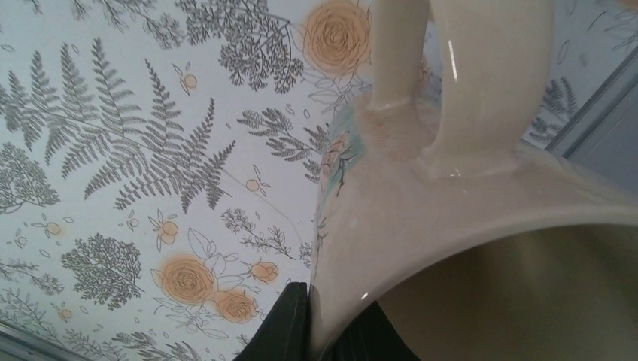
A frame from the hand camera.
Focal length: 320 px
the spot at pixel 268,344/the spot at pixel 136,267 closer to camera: spot at pixel 268,344
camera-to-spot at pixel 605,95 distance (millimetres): 195
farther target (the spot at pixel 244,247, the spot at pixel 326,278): spot at pixel 244,247
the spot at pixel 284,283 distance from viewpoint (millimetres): 236
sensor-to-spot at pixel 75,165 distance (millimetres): 208
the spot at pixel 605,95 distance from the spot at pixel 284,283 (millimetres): 240
